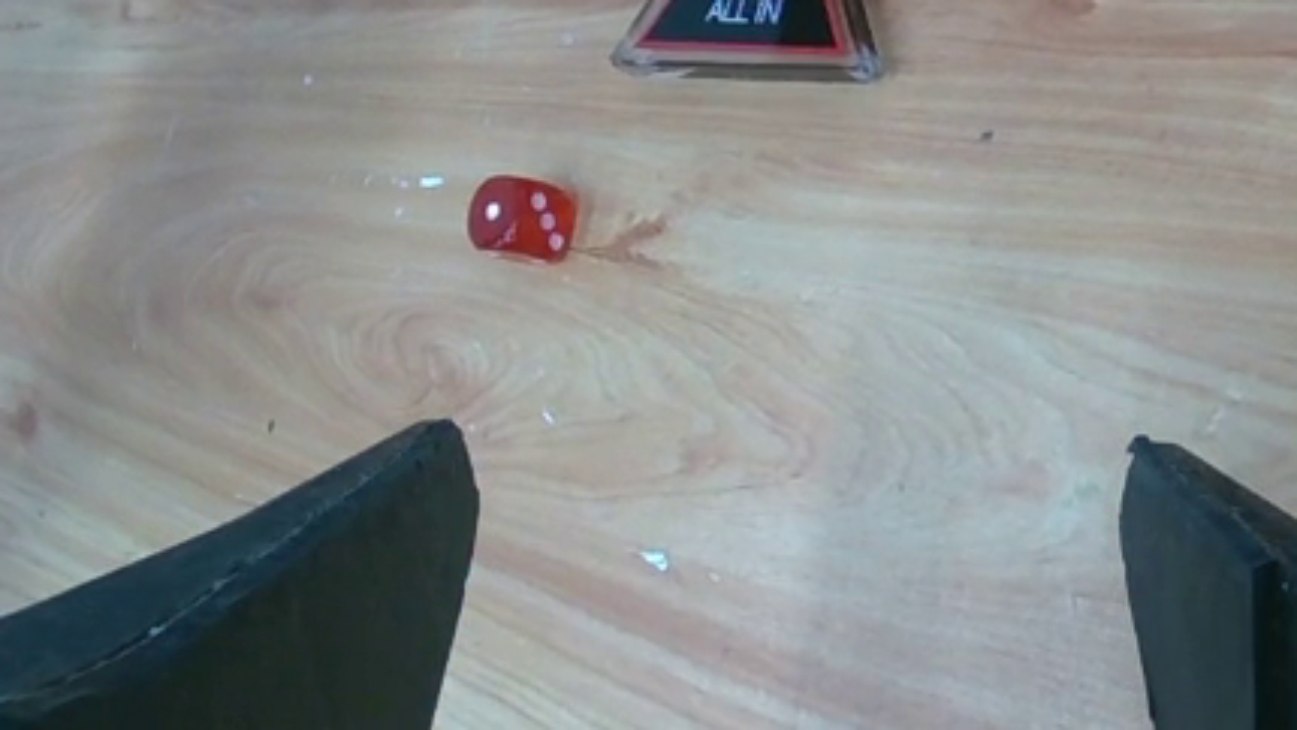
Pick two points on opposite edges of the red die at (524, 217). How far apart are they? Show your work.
Real size ≈ 2.4 cm
Opposite edges: (472, 207), (576, 228)
Size in the image = √((576 − 472)² + (228 − 207)²) = 106 px
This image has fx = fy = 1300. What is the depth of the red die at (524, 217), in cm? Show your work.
Distance from the camera = focal length × real size ÷ size in the image = 1300 × 2.4 ÷ 106 = 29.4 cm
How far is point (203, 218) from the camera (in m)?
0.389
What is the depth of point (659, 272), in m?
0.287
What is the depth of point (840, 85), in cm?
27.0
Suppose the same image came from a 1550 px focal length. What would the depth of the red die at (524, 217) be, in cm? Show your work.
Distance from the camera = focal length × real size ÷ size in the image = 1550 × 2.4 ÷ 106 = 35.1 cm
